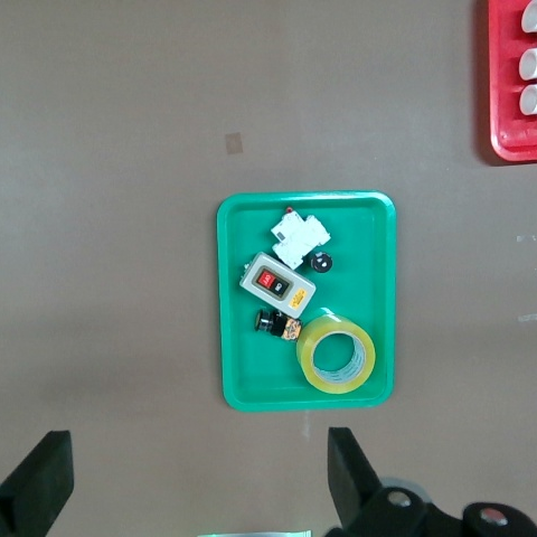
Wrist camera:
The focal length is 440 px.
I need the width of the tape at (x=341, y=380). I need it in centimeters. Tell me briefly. The true width of the tape at (x=341, y=380) is 11.8 centimeters.
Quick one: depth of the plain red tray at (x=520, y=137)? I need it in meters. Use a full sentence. Along the camera's viewing axis, the plain red tray at (x=520, y=137) is 0.645 meters out.
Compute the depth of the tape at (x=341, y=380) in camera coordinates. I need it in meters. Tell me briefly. The tape at (x=341, y=380) sits 0.650 meters from the camera.
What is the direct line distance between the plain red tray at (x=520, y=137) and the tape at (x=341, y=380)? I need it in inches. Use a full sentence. The tape at (x=341, y=380) lies at a distance from the plain red tray at (x=520, y=137) of about 17.9 inches.
